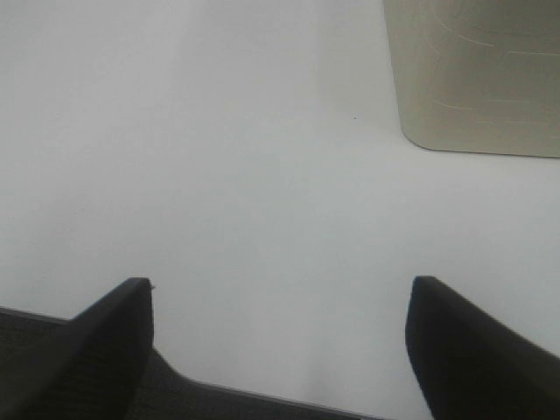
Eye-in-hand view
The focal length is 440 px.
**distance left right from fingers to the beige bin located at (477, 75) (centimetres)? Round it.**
right by 15 centimetres

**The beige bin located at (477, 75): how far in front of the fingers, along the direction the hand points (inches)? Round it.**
9 inches

